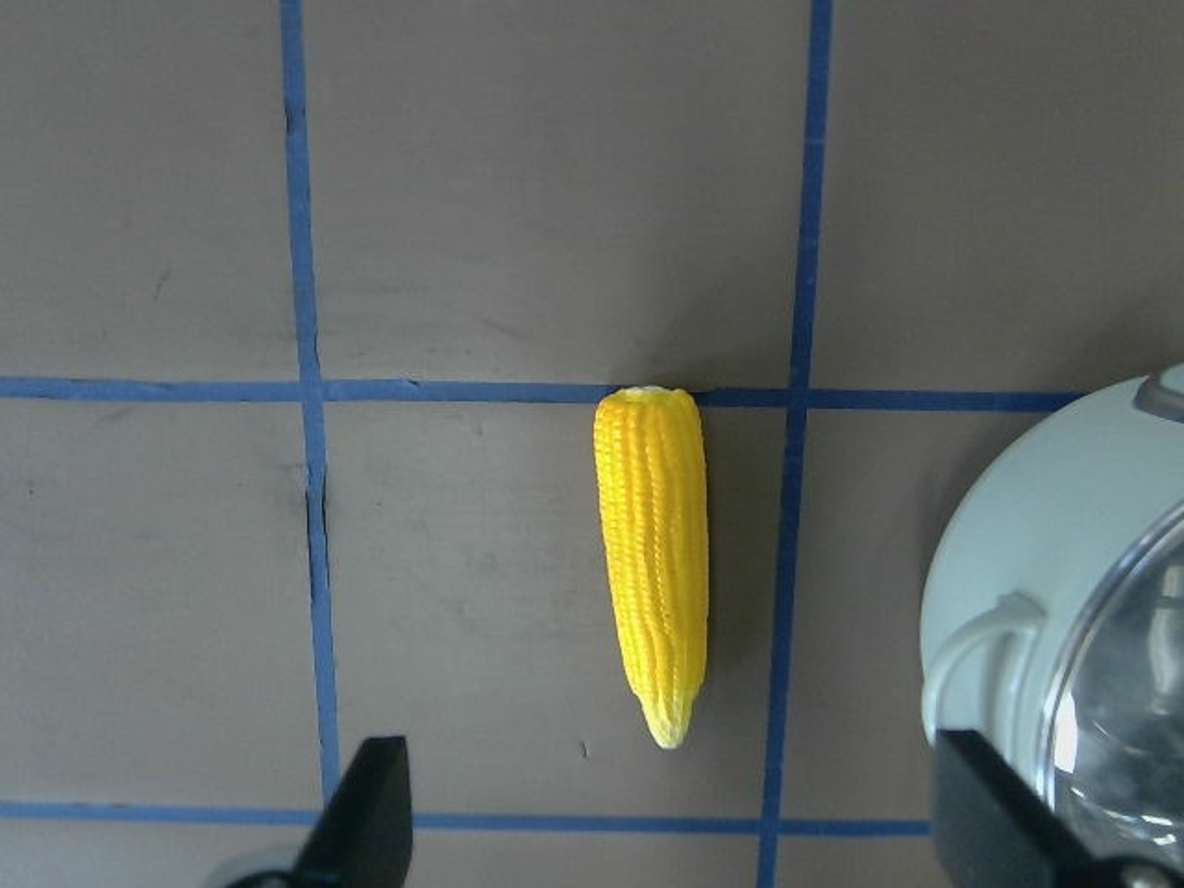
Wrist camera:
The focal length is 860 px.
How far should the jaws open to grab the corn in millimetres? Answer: 46 mm
